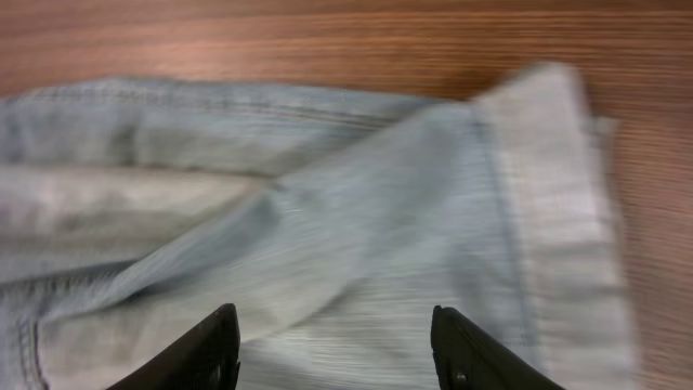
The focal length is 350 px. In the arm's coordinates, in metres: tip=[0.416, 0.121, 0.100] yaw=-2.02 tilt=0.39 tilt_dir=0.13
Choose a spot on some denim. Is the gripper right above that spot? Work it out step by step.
Denim: at (357, 217)
Spot straight below the gripper: (384, 237)
Error right in the image ~ -0.015 m
Error up in the image ~ 0.011 m
Image right, in the arm's axes = (cos(yaw), sin(yaw)) = (cos(-2.02), sin(-2.02)) = (-0.434, -0.901)
Image up, in the arm's axes = (-sin(yaw), cos(yaw)) = (0.901, -0.434)
Move = error right * image right + error up * image up = -0.015 * (-0.434, -0.901) + 0.011 * (0.901, -0.434) = (0.016, 0.009) m
Target = tip + move = (0.416, 0.121) + (0.016, 0.009) = (0.432, 0.130) m
Length of the move = sqrt(0.016**2 + 0.009**2) = 0.018 m
Lined up (within 0.02 m)? 0.018 < 0.02, so yes
